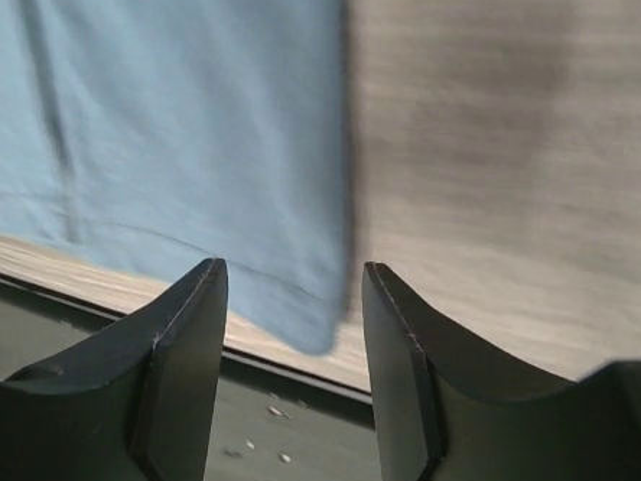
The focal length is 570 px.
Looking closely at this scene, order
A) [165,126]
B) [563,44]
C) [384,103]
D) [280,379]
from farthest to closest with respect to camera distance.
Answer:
[280,379] → [165,126] → [384,103] → [563,44]

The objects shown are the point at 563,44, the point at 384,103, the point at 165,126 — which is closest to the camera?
the point at 563,44

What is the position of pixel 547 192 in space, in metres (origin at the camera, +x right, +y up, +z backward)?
(0.059, 0.013, -0.148)

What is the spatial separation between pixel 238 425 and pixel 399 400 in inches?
7.08

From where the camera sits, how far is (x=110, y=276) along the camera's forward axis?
0.823 ft

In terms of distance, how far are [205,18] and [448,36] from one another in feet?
0.240

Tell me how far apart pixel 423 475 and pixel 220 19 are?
136 millimetres

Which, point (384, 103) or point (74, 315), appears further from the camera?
point (74, 315)

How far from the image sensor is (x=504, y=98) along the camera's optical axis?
140 mm

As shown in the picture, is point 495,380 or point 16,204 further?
point 16,204

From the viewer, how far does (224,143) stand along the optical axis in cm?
18.6

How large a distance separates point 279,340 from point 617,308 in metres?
0.117

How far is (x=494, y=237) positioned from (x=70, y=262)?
0.641 ft

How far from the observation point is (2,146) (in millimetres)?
240

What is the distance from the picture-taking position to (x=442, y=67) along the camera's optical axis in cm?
14.3

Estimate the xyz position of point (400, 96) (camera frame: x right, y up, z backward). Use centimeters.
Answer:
(2.2, 3.9, -15.2)

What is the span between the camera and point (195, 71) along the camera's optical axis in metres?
0.176

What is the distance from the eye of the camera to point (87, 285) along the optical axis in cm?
26.4

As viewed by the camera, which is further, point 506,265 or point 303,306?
point 303,306

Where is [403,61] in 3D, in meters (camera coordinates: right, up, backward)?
(0.022, 0.047, -0.146)

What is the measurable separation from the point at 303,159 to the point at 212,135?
0.034m

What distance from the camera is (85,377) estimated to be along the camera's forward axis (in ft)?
0.225

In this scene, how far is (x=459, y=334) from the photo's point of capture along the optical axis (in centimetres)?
9.5
